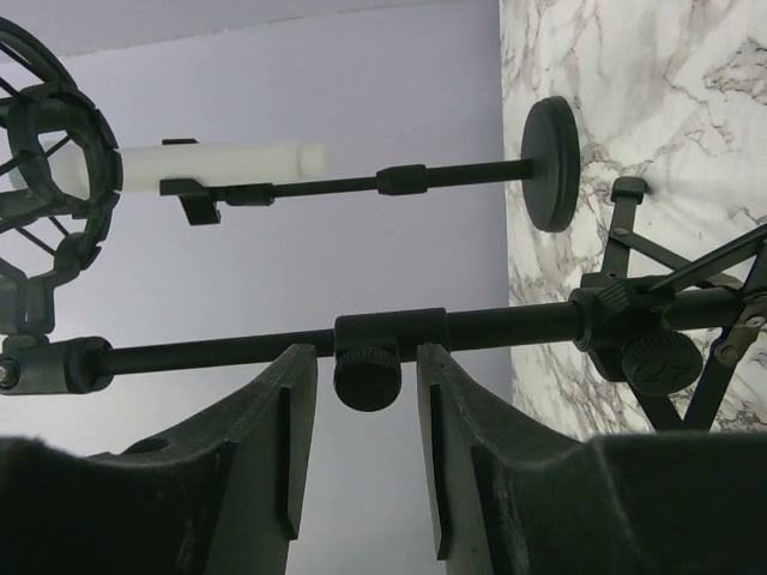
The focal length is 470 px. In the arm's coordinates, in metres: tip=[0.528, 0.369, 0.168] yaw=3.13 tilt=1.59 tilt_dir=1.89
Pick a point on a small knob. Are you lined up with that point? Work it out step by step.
Small knob: at (662, 359)
Where the gripper would land if lowered straight down: (376, 352)
Gap right in the image ≈ 0.000 m
Gap up in the image ≈ 0.005 m
Image right, in the arm's axes = (cos(yaw), sin(yaw)) = (cos(3.13), sin(3.13)) = (-1.000, 0.012)
Image up, in the arm's axes = (-sin(yaw), cos(yaw)) = (-0.012, -1.000)
Move = gap right · image right + gap up · image up = 0.000 · (-1.000, 0.012) + 0.005 · (-0.012, -1.000) = (0.000, -0.005) m
Target = tip + move = (0.528, 0.369) + (0.000, -0.005) = (0.528, 0.364) m
Distance to move = √(0.000² + (-0.005)²) = 0.005 m
Lined up (within 0.02 m)? 0.005 < 0.02, so yes
